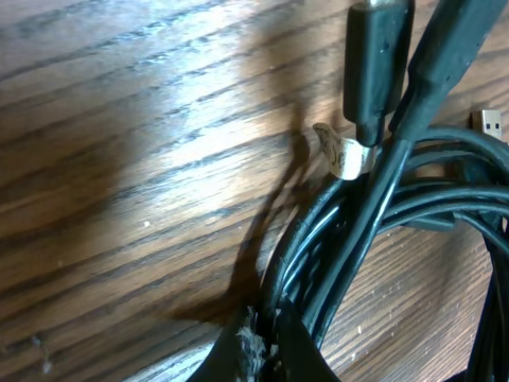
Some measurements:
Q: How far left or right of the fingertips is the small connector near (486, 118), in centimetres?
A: Right: 8.2cm.
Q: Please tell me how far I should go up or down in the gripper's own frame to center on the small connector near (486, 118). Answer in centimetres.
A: Up: 4.0cm.
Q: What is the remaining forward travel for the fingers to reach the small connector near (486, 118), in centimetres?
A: Approx. 5.7cm.
